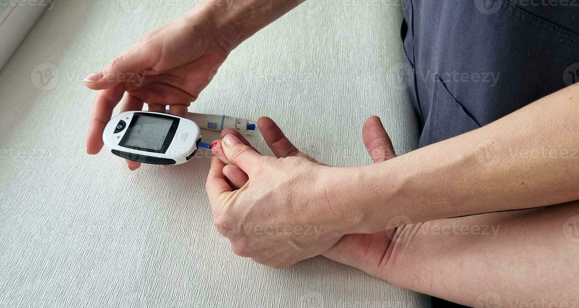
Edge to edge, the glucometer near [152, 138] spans 44 millimeters.
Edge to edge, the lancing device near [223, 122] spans 15 millimeters.
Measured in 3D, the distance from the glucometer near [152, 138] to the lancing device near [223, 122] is 68 millimeters.
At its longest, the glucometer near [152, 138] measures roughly 93 millimeters.
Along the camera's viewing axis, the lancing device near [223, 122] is 458 millimeters out.
